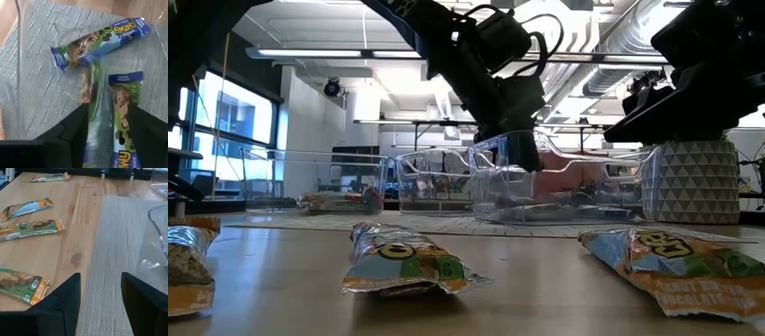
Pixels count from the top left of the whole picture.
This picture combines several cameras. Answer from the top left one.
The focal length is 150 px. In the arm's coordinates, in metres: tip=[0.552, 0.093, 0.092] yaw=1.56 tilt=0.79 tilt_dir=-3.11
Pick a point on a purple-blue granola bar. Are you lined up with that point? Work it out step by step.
Purple-blue granola bar: pixel (124, 100)
Going straight down, the gripper lands at: (109, 127)
Gap right in the image ≈ 0.016 m
Gap up in the image ≈ 0.024 m
Image right, in the arm's axes = (cos(yaw), sin(yaw)) = (cos(1.56), sin(1.56)) = (0.011, 1.000)
Image up, in the arm's axes = (-sin(yaw), cos(yaw)) = (-1.000, 0.011)
Move = gap right × image right + gap up × image up = 0.016 × (0.011, 1.000) + 0.024 × (-1.000, 0.011) = (-0.024, 0.016) m
New position = tip + move = (0.552, 0.093) + (-0.024, 0.016) = (0.528, 0.109) m
Distance to move = √((-0.024)² + 0.016²) = 0.029 m
Lined up (within 0.02 m)? 0.029 ≥ 0.02, so no
